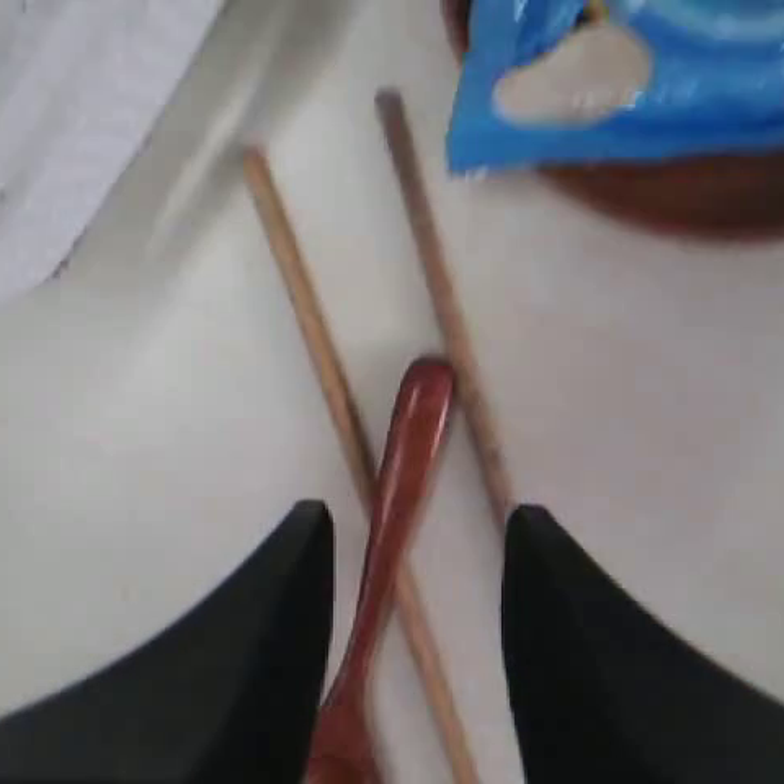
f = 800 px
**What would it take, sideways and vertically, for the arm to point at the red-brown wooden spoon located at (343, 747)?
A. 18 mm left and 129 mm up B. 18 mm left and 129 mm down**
B

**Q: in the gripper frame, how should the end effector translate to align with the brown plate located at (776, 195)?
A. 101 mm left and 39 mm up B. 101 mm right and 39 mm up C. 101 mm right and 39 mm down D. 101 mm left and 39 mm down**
B

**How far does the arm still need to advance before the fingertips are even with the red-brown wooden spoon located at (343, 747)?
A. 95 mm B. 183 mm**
A

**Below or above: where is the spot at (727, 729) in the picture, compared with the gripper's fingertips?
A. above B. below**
B

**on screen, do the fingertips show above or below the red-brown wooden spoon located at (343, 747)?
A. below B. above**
B

